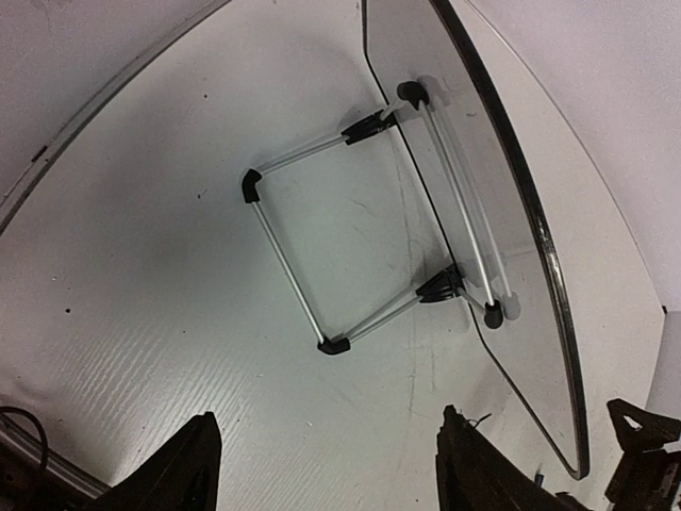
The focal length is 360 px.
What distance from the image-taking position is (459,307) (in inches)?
13.78

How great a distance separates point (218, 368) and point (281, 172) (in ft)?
0.530

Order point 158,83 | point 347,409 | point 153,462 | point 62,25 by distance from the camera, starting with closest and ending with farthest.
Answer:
point 153,462 < point 62,25 < point 158,83 < point 347,409

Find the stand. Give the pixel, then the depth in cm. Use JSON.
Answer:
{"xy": [283, 257], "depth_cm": 28.2}

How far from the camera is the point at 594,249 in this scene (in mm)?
492

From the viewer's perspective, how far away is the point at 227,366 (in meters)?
0.255

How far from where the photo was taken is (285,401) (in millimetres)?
270

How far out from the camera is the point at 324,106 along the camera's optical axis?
312 mm

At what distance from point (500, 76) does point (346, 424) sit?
47.8 cm

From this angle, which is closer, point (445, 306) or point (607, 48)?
point (445, 306)

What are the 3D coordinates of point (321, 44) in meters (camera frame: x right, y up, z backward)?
(-0.010, 0.202, -0.319)

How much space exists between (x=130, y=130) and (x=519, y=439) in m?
0.536

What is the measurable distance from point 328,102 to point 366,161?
6.5cm

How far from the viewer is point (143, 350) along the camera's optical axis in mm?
231

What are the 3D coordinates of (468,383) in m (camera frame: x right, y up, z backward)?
(0.145, -0.142, -0.347)

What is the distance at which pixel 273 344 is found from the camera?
0.891 feet

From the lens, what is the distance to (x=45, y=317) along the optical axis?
203 mm

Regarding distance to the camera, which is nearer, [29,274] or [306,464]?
[29,274]
